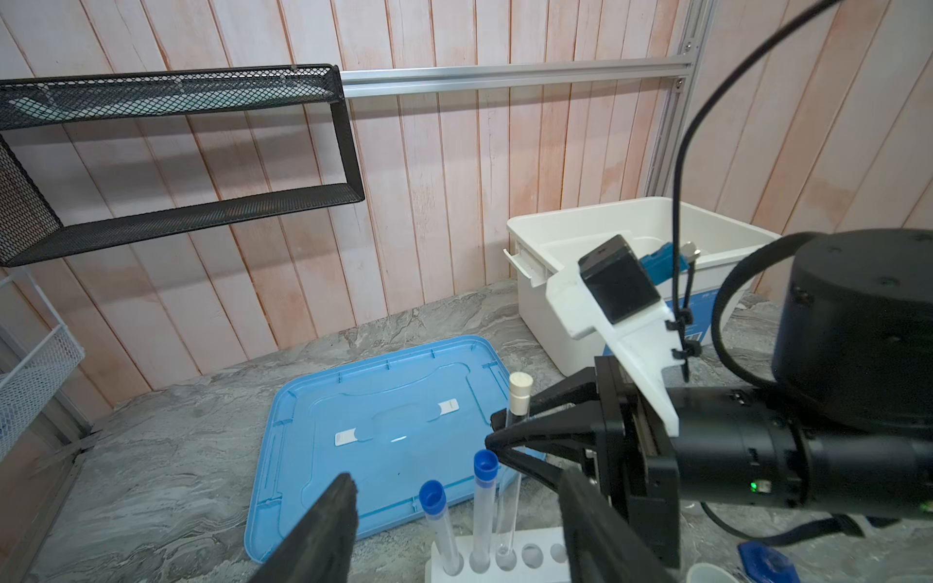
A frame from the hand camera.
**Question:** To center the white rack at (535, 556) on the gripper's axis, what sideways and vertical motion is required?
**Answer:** Right: 67 millimeters and down: 211 millimeters.

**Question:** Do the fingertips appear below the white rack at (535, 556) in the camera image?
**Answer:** No.

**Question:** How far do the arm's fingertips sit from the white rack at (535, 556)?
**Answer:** Roughly 239 millimeters.

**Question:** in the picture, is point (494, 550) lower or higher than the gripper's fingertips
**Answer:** Lower.

